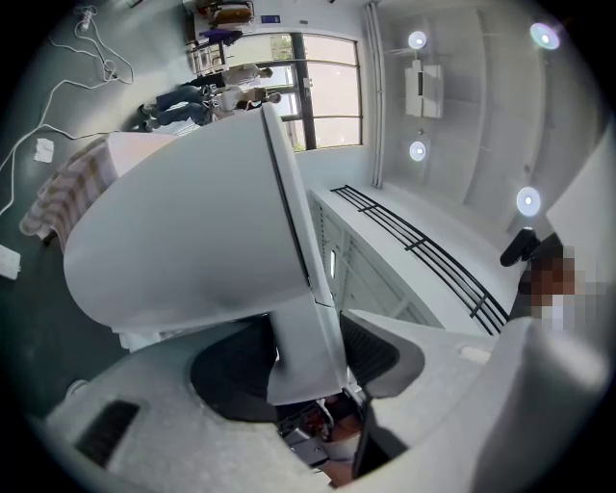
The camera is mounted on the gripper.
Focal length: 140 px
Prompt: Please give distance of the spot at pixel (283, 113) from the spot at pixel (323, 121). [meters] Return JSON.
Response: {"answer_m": 1.210}

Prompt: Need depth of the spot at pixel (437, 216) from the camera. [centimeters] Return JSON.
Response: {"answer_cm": 308.0}

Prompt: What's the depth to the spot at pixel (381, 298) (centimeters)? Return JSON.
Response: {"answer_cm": 279.7}

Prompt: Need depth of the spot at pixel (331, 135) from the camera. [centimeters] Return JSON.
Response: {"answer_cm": 385.0}

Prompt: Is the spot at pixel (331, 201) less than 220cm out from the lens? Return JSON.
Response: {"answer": false}

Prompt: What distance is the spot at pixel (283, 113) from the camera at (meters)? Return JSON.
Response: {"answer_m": 3.083}

